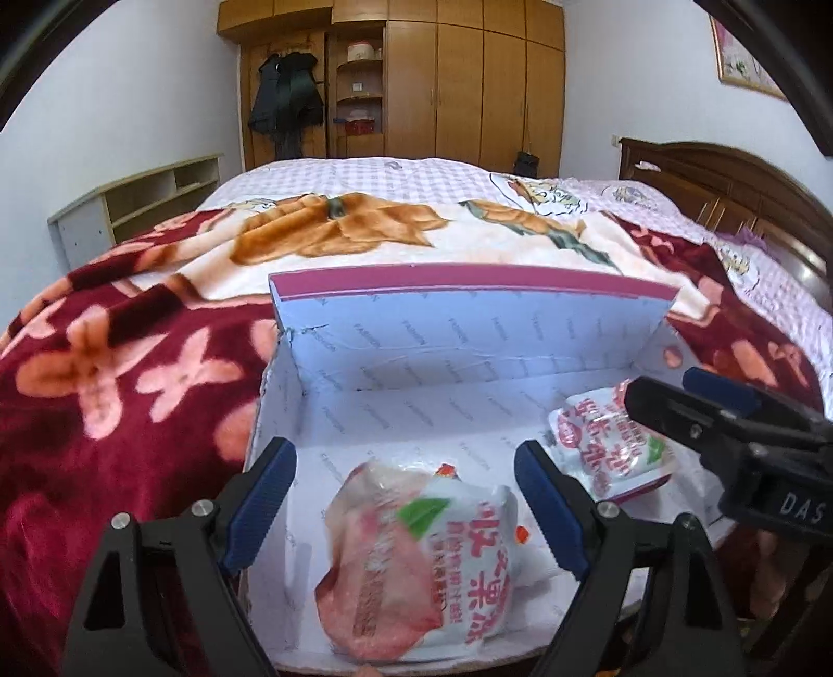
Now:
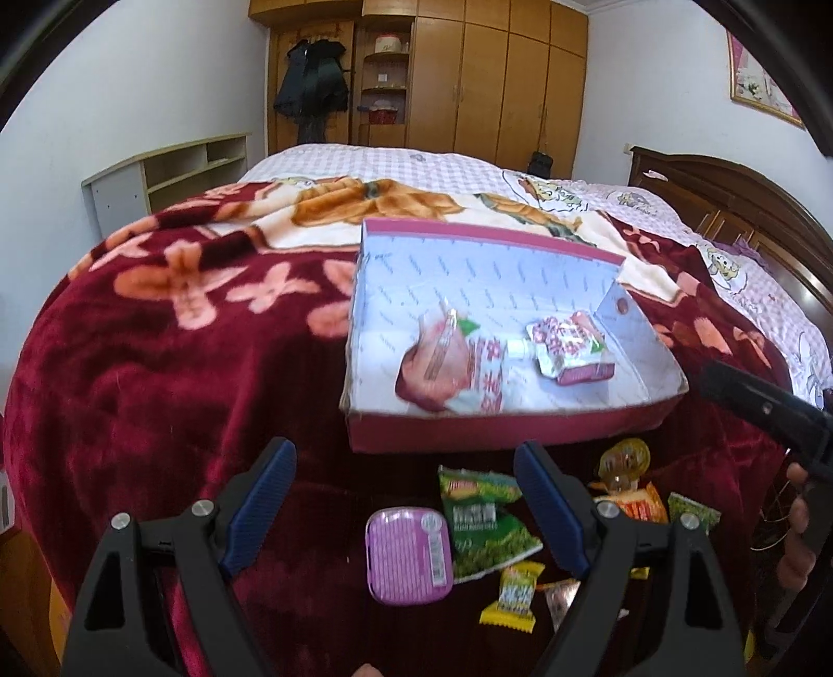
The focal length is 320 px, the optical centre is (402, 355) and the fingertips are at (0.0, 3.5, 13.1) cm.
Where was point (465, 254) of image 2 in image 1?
[448, 311]
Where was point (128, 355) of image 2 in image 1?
[33, 480]
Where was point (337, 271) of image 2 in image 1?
[268, 338]
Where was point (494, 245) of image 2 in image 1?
[496, 293]
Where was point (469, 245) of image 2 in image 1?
[454, 296]
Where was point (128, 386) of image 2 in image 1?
[30, 529]
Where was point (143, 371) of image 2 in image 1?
[45, 505]
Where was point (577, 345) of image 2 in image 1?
[628, 452]
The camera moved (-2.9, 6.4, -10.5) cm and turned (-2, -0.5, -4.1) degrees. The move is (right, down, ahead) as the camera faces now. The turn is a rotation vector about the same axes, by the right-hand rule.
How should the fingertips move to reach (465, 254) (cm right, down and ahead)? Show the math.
Match in image 1: (448, 311)
Lens distortion: too large to triangulate
Depth ≈ 27.7 cm
Right of the camera ≈ 5.8 cm
Down from the camera ≈ -9.2 cm
Offset = (right, down, depth) − fingertips = (5.8, -9.2, 27.7) − (0.0, 3.5, 13.1) = (5.8, -12.7, 14.6) cm
Between the fingers? no
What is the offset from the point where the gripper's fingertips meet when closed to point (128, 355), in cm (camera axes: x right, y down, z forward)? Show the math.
Match in image 1: (33, 480)
Lens distortion: too large to triangulate
Depth ≈ 19.4 cm
Right of the camera ≈ -22.9 cm
Down from the camera ≈ 0.0 cm
Offset = (right, down, depth) − fingertips = (-22.9, 0.0, 19.4) − (0.0, 3.5, 13.1) = (-22.9, -3.5, 6.3) cm
Between the fingers? no
